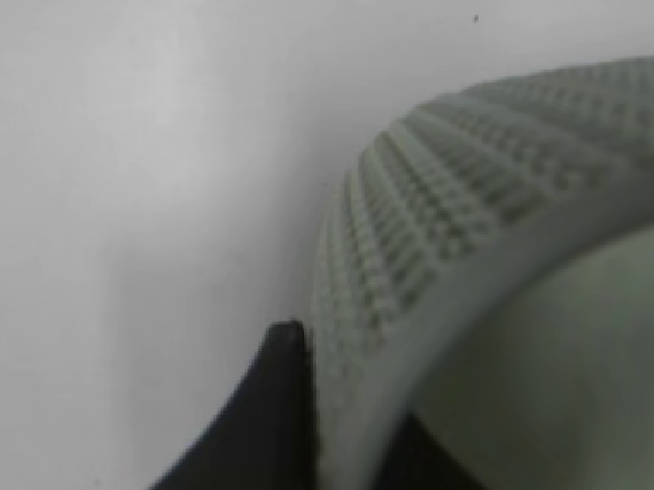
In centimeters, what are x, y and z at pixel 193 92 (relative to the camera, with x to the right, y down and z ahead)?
(-3.9, -4.5, 19.9)

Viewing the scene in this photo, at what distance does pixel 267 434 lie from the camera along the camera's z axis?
8.5 cm

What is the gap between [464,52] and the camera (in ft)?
0.665

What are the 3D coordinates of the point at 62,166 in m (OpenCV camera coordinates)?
(-0.078, -0.023, 0.201)

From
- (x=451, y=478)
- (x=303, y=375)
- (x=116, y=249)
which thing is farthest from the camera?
(x=116, y=249)

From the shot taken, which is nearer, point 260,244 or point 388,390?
point 388,390

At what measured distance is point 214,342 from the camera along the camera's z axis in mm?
215

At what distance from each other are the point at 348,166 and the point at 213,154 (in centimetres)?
4.1

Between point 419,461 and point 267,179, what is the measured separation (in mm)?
137

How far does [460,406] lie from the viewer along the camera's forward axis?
18.5 cm

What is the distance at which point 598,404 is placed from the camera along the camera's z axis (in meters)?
0.192

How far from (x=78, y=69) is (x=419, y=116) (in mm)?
99

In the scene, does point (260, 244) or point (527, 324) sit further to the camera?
point (260, 244)

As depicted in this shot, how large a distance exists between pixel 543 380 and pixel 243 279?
0.293 feet

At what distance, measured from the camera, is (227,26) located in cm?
19.6

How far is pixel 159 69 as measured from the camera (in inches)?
7.77

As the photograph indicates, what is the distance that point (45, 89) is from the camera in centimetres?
19.6
